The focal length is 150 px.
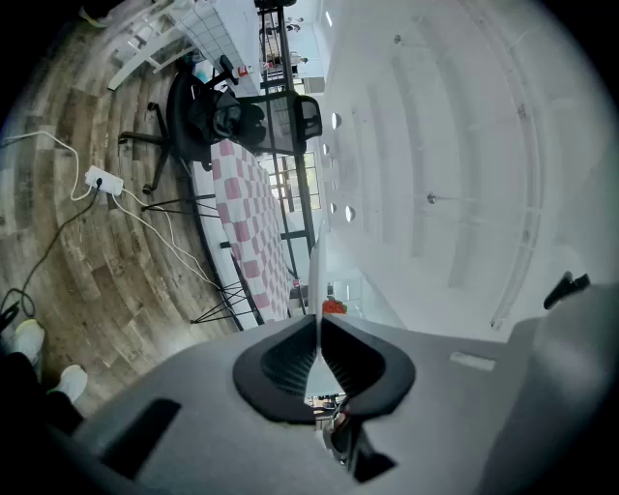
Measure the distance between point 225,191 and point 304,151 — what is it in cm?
77.6

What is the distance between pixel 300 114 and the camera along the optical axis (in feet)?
2.998

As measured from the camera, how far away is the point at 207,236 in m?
1.276

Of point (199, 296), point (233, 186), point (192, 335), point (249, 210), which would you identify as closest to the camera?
point (233, 186)

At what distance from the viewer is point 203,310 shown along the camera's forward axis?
3.804ft

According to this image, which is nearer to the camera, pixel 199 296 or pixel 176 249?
pixel 176 249

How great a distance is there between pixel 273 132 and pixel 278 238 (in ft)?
2.781

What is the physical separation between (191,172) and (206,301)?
1.249m

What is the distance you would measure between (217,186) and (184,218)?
0.901 m

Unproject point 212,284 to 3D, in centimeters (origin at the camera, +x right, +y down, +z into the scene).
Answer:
(-104.8, 40.3, 135.3)

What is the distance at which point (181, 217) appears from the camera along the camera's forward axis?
103.4cm

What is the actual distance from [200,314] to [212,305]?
0.630ft

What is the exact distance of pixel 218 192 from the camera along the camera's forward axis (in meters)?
0.555

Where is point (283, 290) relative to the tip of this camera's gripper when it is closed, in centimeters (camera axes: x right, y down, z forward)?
(-23.0, 30.3, 104.0)

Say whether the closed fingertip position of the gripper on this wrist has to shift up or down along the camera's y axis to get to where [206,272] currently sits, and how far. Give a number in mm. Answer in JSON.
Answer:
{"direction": "down", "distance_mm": 206}

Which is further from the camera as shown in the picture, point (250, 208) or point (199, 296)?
point (199, 296)

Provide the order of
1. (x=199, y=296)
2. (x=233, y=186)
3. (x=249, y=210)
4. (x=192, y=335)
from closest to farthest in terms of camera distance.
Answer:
(x=233, y=186) → (x=249, y=210) → (x=192, y=335) → (x=199, y=296)

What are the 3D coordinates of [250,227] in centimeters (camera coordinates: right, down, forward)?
(-29.4, -9.2, 67.0)

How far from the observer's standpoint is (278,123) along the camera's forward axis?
35.79 inches

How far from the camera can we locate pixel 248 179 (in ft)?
2.263

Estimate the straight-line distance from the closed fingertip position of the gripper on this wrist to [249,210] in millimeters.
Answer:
690

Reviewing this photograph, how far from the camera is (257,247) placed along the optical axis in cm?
73.8

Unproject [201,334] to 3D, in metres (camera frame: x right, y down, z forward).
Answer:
(-1.025, 0.818, 1.058)

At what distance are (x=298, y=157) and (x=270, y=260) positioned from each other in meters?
0.922

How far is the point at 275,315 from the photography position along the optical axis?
82.7 centimetres
